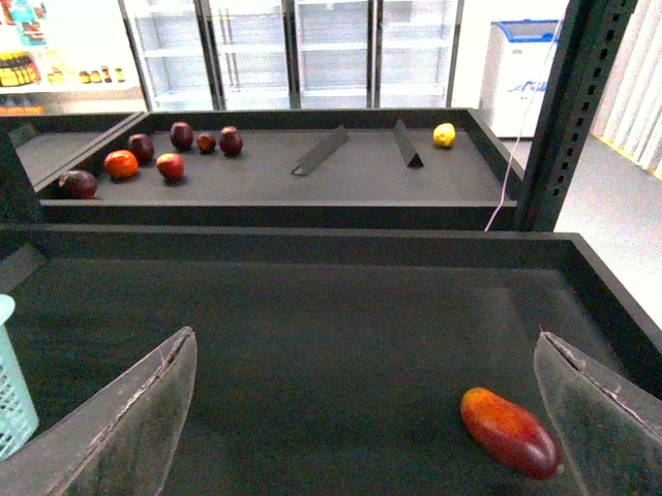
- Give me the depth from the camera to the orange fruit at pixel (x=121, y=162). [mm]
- 1189 mm.
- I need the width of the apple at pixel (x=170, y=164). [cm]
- Looks like 7.5 cm.
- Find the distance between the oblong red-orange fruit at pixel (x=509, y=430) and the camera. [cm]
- Estimated at 46.6 cm.
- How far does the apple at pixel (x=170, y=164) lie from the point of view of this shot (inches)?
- Approximately 45.4 in.
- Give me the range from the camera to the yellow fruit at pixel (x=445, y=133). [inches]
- Approximately 50.2 in.
